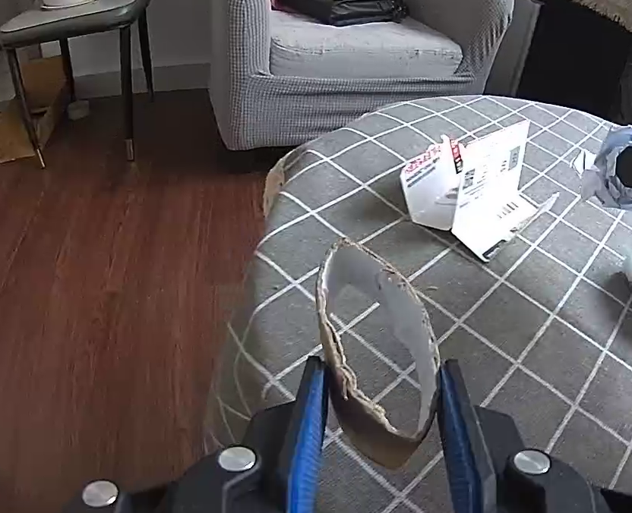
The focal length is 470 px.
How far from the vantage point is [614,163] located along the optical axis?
0.600 ft

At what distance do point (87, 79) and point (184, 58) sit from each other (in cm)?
38.1

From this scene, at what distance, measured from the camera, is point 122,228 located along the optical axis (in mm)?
1022

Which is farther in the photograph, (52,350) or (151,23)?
(151,23)

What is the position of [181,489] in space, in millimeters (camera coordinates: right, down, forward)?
(-24, 39, 70)

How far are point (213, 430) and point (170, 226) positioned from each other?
836mm

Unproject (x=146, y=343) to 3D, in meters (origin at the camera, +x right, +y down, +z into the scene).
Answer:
(-0.312, 0.156, 0.802)

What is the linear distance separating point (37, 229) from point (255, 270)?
3.391 ft

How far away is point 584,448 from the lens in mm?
152

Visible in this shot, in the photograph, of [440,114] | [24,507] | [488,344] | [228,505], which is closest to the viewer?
[228,505]

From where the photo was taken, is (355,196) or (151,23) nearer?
(355,196)

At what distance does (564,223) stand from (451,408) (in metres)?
0.216

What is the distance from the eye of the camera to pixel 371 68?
0.998 meters

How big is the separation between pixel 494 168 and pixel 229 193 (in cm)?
95.1

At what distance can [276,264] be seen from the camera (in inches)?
8.69

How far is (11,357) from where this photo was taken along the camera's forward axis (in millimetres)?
749

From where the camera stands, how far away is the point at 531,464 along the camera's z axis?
70mm

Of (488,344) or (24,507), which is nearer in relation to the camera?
(488,344)

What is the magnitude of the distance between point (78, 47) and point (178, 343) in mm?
1224

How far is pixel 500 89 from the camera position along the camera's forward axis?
153.0 cm

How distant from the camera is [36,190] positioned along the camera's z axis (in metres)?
1.124

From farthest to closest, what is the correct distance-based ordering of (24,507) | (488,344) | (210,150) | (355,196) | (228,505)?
(210,150) → (24,507) → (355,196) → (488,344) → (228,505)

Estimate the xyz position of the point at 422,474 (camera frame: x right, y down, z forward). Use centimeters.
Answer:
(3.6, 7.7, 14.9)
